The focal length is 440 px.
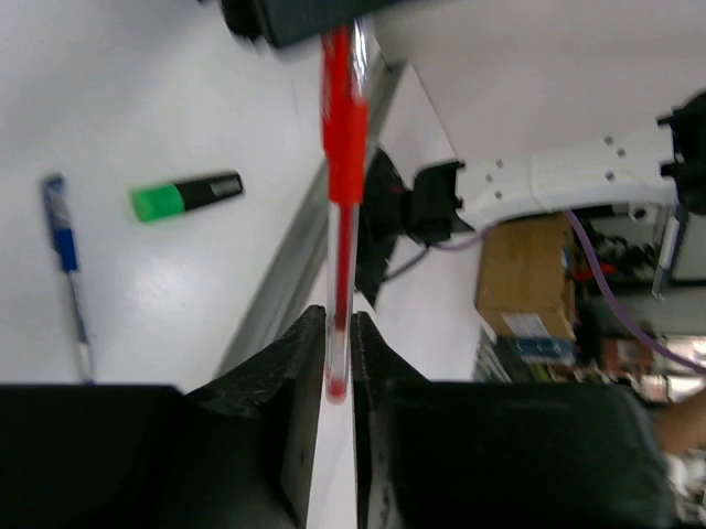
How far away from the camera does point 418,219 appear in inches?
19.68

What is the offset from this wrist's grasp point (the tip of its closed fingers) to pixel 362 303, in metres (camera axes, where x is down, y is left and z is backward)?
(0.030, -0.018, -0.423)

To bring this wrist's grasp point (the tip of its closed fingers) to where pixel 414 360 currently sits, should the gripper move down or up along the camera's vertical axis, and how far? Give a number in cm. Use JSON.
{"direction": "down", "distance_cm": 12.9}

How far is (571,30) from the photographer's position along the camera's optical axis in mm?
587

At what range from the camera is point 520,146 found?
0.771m

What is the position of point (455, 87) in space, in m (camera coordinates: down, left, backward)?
(-0.301, -0.169, -0.717)

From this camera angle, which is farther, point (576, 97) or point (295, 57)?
point (576, 97)

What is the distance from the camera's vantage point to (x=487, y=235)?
3.122 feet

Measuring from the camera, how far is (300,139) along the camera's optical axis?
490mm

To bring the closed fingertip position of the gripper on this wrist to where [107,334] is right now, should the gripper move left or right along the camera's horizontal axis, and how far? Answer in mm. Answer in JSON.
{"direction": "left", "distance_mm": 172}

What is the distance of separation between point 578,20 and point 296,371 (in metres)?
0.676

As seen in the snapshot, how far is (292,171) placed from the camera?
1.568ft

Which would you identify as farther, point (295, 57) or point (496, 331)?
point (496, 331)

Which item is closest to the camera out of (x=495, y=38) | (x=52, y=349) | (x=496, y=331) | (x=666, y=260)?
(x=52, y=349)

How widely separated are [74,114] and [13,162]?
0.054m

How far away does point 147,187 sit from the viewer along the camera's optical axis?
34.0cm

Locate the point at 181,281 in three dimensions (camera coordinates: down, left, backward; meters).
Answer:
(0.011, 0.144, -0.362)

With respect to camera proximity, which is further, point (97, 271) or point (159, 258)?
point (159, 258)

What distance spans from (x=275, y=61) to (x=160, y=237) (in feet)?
0.784

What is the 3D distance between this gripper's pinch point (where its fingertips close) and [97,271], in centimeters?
23.8

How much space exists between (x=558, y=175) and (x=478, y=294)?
0.512m

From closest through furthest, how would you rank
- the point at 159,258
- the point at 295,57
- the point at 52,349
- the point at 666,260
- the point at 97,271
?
the point at 52,349, the point at 97,271, the point at 159,258, the point at 295,57, the point at 666,260

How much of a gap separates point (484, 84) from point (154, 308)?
1.992 feet

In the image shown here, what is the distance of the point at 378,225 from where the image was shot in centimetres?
55.6

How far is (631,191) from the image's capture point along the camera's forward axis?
1.239 feet

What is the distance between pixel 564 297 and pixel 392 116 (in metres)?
0.577

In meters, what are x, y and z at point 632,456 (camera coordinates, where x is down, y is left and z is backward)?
(0.013, -0.020, -0.031)
